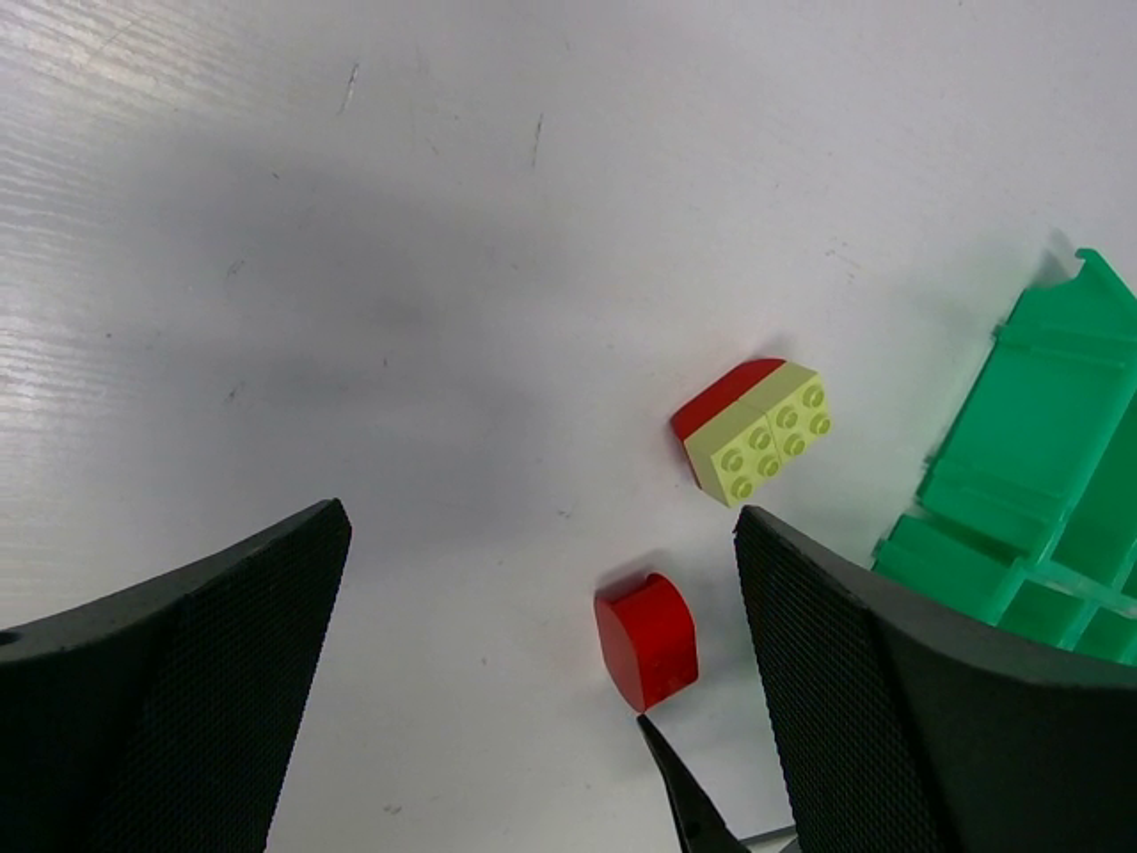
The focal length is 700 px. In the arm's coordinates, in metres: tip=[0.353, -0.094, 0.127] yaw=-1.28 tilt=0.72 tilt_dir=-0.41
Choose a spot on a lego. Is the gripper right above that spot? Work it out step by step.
Lego: pixel (645, 622)
Where the gripper would land: (391, 379)
Gap right in the picture ≈ 0.097 m
Gap up in the picture ≈ -0.118 m
Picture right, in the arm's axes = (cos(yaw), sin(yaw)) = (cos(-1.28), sin(-1.28)) = (0.287, -0.958)
Picture up, in the arm's axes = (-sin(yaw), cos(yaw)) = (0.958, 0.287)
Move = gap right × picture right + gap up × picture up = 0.097 × (0.287, -0.958) + (-0.118) × (0.958, 0.287) = (-0.085, -0.127) m
Target = tip + move = (0.353, -0.094) + (-0.085, -0.127) = (0.268, -0.221) m
Length of the move = √((-0.085)² + (-0.127)²) = 0.153 m
Lined up (within 0.02 m)? 0.153 ≥ 0.02, so no
